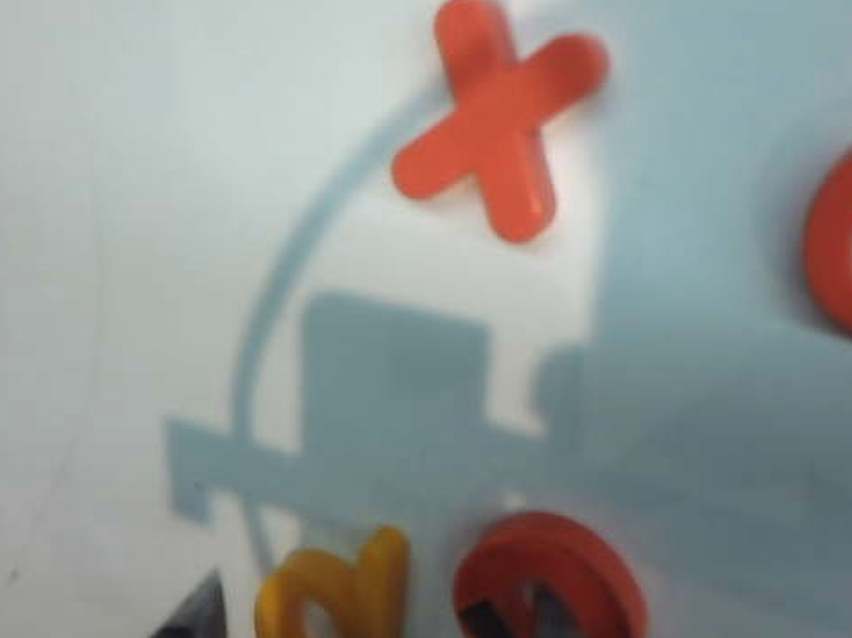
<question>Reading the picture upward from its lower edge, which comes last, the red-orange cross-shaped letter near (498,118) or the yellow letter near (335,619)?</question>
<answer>the red-orange cross-shaped letter</answer>
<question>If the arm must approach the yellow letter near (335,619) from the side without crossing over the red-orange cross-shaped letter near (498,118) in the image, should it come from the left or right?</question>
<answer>left</answer>
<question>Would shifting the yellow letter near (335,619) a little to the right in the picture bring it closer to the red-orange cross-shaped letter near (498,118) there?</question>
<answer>yes</answer>
